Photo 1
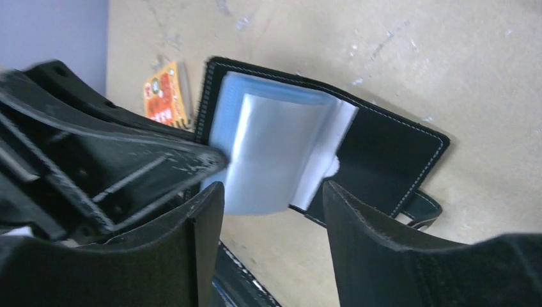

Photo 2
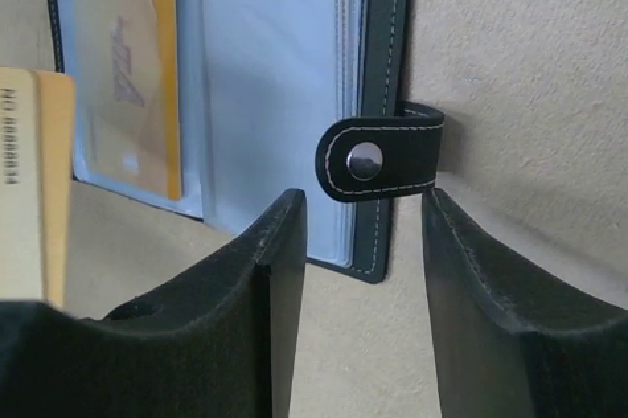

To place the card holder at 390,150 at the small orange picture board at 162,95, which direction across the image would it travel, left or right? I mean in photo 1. Left.
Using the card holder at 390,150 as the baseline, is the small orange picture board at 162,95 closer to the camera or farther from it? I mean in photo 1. Farther.
